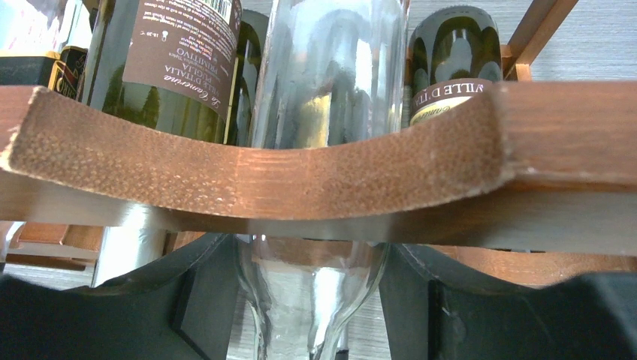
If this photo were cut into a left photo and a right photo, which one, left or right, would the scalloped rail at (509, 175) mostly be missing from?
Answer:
left
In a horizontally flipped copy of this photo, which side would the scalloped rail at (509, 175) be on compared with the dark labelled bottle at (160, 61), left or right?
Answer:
left
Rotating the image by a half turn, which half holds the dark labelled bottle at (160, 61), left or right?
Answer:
right
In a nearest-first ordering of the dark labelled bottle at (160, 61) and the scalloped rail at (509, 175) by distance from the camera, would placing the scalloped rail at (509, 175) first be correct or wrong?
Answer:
correct
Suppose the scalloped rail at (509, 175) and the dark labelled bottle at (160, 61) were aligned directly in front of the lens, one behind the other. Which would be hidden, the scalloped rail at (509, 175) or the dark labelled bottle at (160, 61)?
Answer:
the dark labelled bottle
